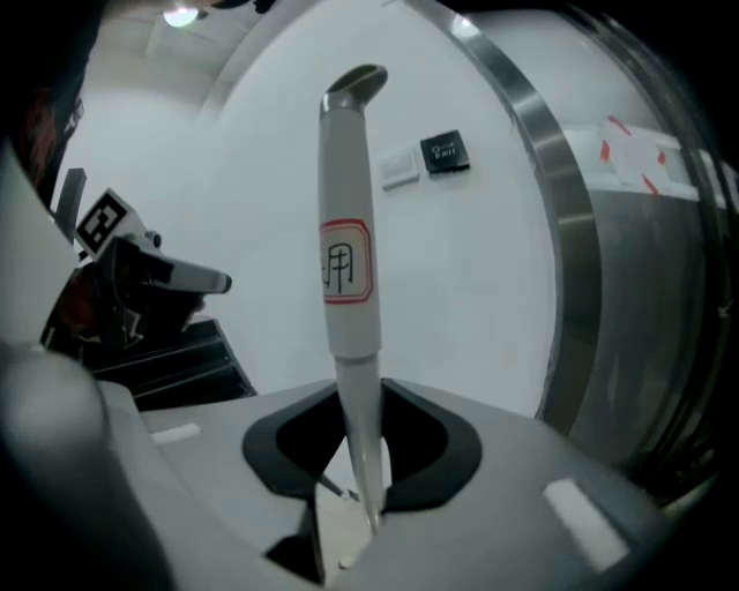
Guess how far the wall switches at (445,152) is from the lens. 26.6 cm
Guess how far the spot at (492,152) is from the lens. 22.4 cm
Guess how far the spot at (283,314) is from the lens. 63.8 cm
Guess how far the spot at (409,201) is from the lens. 32.8 cm
Guess how far the spot at (388,225) is from the lens. 36.1 cm
Guess how far the spot at (420,185) is from the lens. 31.0 cm
From the camera, how far is the spot at (435,218)? 30.4 cm
